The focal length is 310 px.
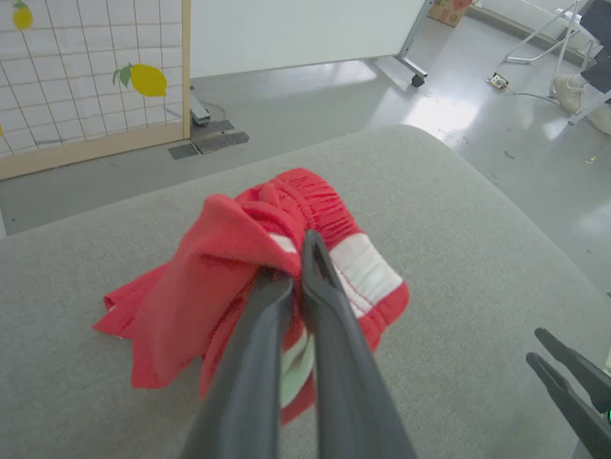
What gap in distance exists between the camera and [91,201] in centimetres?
68.2

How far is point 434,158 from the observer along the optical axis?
1.826ft

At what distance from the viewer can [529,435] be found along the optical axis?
312mm

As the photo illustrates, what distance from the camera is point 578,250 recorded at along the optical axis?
1.164 meters

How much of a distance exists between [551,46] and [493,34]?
1.948 feet

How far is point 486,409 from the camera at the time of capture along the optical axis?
1.015 ft

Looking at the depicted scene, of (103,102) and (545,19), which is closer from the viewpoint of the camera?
(103,102)

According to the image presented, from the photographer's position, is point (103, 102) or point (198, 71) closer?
point (103, 102)

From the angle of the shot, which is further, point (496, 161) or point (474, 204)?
point (496, 161)

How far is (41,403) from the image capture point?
20.1 cm

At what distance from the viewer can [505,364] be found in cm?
34.4

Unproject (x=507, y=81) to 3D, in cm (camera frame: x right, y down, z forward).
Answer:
(123.0, -90.5, 190.9)

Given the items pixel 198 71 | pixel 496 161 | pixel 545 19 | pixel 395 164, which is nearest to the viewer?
pixel 395 164

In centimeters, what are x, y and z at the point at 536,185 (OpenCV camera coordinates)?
(96.9, -18.7, 134.0)

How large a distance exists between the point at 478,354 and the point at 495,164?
1.260 meters

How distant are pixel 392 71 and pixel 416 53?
1.389 ft

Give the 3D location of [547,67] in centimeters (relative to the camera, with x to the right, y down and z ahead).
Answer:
(184.4, -123.4, 237.6)

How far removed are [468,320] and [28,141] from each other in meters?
0.864

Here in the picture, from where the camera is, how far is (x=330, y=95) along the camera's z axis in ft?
4.043

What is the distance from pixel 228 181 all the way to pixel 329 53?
1079 millimetres

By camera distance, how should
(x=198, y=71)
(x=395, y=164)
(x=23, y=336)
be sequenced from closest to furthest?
(x=23, y=336) < (x=395, y=164) < (x=198, y=71)

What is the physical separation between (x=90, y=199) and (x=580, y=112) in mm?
2547

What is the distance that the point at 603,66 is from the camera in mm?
1752
